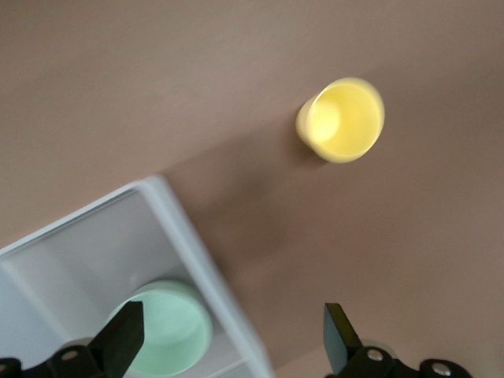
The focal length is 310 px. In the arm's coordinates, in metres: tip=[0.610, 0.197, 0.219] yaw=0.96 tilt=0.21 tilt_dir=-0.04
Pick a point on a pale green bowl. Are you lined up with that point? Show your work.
Pale green bowl: pixel (177, 323)
Going straight down, the gripper lands at: (225, 195)
Gap right in the image ~ -0.071 m
Gap up in the image ~ -0.171 m
Image right, in the arm's axes = (cos(yaw), sin(yaw)) = (cos(0.96), sin(0.96)) = (0.574, 0.819)
Image up, in the arm's axes = (-sin(yaw), cos(yaw)) = (-0.819, 0.574)
Move = gap right * image right + gap up * image up = -0.071 * (0.574, 0.819) + (-0.171) * (-0.819, 0.574) = (0.099, -0.156) m
New position = tip + move = (0.610, 0.197) + (0.099, -0.156) = (0.709, 0.041) m
Length of the move = sqrt(0.099**2 + (-0.156)**2) = 0.185 m
Lined up (within 0.02 m)? 0.185 >= 0.02, so no
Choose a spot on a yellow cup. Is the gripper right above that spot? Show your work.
Yellow cup: pixel (340, 121)
Going straight down, the gripper lands at: (225, 195)
Gap right in the image ~ 0.144 m
Gap up in the image ~ 0.087 m
Image right, in the arm's axes = (cos(yaw), sin(yaw)) = (cos(0.96), sin(0.96)) = (0.574, 0.819)
Image up, in the arm's axes = (-sin(yaw), cos(yaw)) = (-0.819, 0.574)
Move = gap right * image right + gap up * image up = 0.144 * (0.574, 0.819) + 0.087 * (-0.819, 0.574) = (0.011, 0.168) m
New position = tip + move = (0.610, 0.197) + (0.011, 0.168) = (0.621, 0.365) m
Length of the move = sqrt(0.011**2 + 0.168**2) = 0.168 m
Lined up (within 0.02 m)? 0.168 >= 0.02, so no
